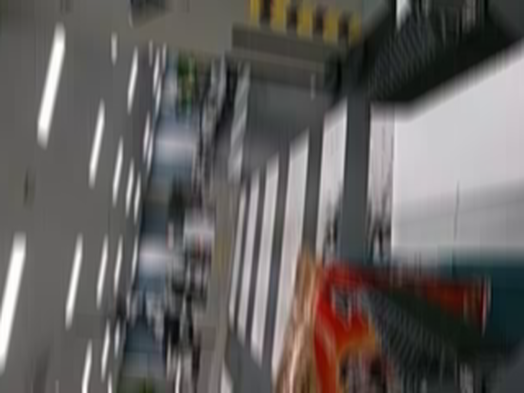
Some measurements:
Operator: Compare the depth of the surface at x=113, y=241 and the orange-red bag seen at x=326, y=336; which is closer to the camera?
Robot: Closer: the orange-red bag seen at x=326, y=336
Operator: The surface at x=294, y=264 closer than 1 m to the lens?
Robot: no
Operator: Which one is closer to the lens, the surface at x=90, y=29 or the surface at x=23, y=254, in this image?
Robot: The surface at x=90, y=29 is nearer the lens.
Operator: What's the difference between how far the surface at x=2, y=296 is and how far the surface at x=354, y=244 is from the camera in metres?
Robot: Around 1.06 m deeper.
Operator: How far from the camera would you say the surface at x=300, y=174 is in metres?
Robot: It's about 3.41 m away.
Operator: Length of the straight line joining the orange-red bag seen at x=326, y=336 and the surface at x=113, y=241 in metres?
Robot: About 9.35 m apart.
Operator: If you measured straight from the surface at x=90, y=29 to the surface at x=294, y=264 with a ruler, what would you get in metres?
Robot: The distance is about 2.58 m.
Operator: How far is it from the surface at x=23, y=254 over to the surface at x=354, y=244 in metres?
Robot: The distance is about 3.42 m.
